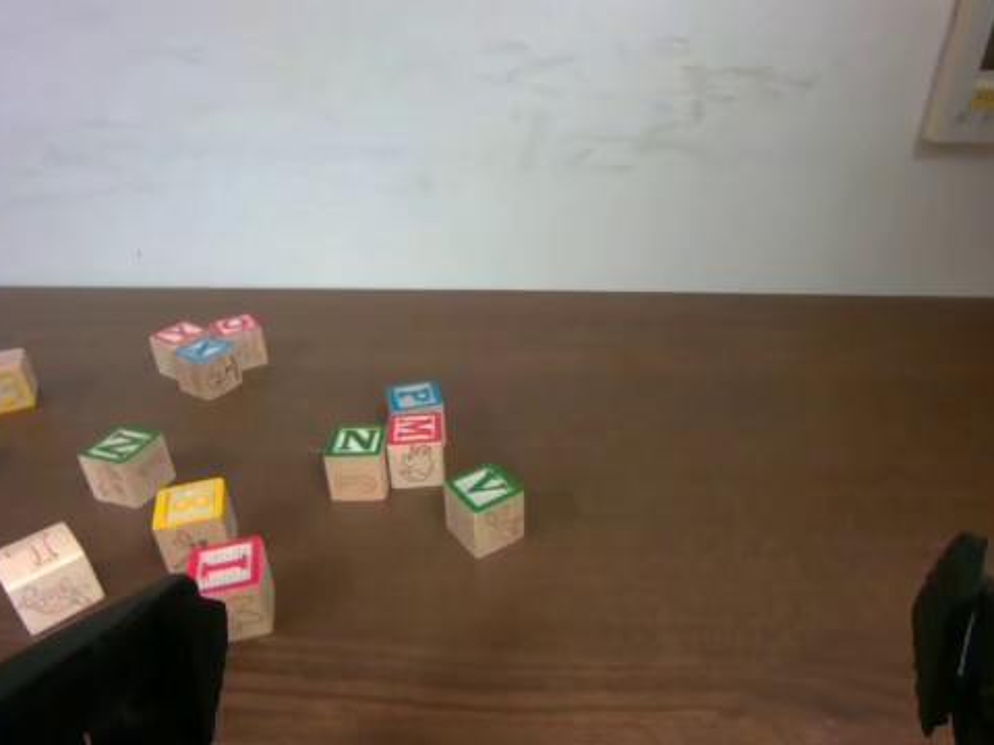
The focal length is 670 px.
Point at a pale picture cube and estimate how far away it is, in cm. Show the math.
Location: (123, 462)
Edges: (115, 429), (140, 505)
Span in pixels = √((140 − 115)² + (505 − 429)²) = 80 px
True span ≈ 4.5 cm
Distance from the camera = focal length × true span ÷ span in pixels = 670 × 4.5 ÷ 80 = 37.7 cm
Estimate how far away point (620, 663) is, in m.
0.284
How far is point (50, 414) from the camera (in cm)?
44.3
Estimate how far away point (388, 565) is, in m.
0.331
